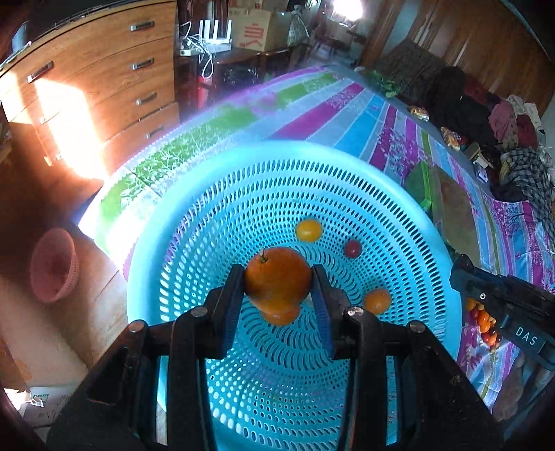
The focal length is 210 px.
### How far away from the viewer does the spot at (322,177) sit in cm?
27.8 centimeters

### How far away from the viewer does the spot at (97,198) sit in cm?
26.5 centimeters

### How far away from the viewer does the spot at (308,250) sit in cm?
29.4 centimeters

